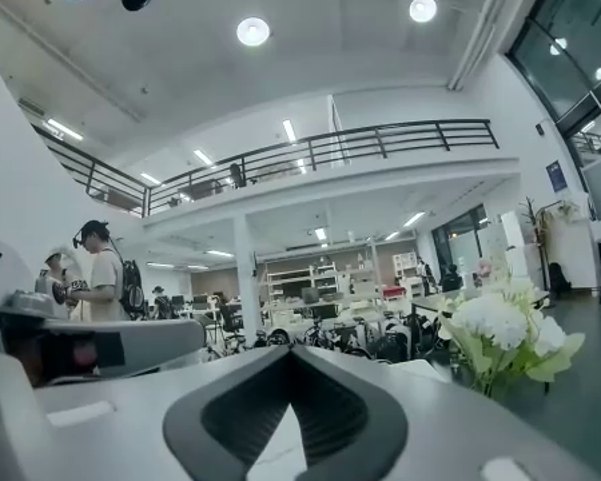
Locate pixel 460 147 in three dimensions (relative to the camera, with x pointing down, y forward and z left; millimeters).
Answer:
(-1764, 3057, -3002)

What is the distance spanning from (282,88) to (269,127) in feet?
6.081

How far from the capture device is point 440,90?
337.8 cm

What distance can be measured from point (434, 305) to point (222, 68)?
530.0 cm

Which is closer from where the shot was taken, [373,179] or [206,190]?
[373,179]

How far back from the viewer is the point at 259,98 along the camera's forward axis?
3733mm

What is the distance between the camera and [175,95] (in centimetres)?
358.0

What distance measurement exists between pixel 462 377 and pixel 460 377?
2.5cm

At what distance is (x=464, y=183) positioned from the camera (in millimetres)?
3120

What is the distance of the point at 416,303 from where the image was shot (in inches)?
65.88

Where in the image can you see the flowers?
[506,329]

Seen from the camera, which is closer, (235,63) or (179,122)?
(235,63)

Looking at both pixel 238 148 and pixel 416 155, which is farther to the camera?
pixel 238 148

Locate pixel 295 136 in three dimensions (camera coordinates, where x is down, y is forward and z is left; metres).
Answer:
(-3.219, 5.890, 0.136)

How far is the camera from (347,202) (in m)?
3.575

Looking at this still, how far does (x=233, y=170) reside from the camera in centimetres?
380.6

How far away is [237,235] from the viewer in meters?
3.240

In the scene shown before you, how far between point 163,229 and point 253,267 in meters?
2.187
